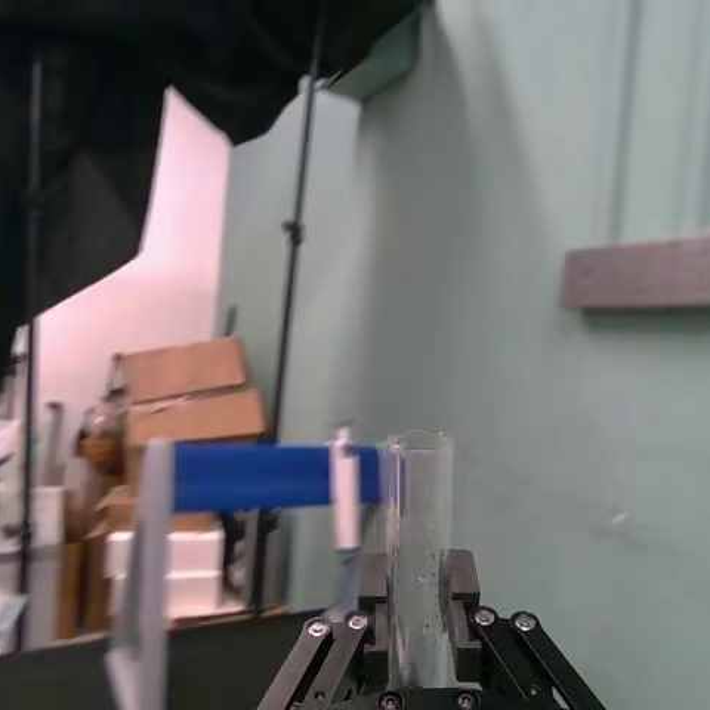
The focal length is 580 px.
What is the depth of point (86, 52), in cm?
109.5
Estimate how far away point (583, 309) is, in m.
0.880
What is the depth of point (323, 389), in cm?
162.1
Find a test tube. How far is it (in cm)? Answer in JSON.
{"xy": [423, 555], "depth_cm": 15.3}
